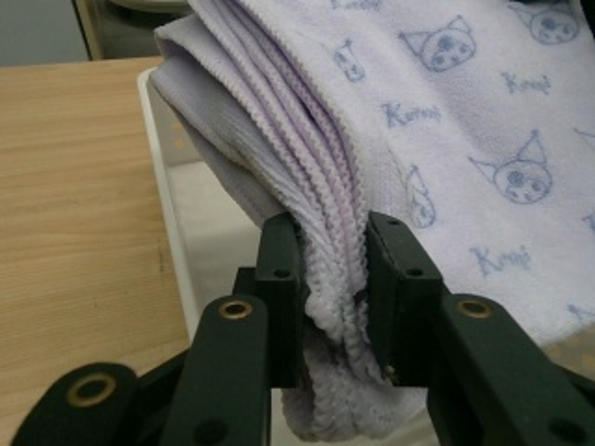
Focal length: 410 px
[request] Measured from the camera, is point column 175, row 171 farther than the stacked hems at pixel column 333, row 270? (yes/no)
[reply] yes
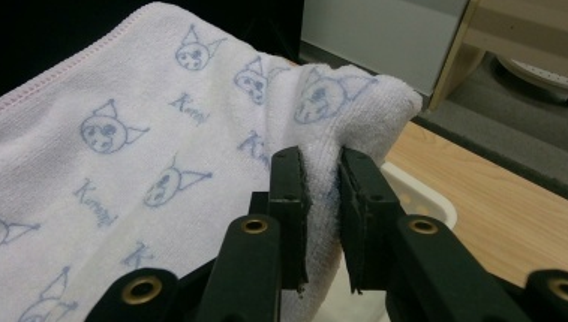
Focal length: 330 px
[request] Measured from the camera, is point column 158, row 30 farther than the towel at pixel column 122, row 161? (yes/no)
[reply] yes
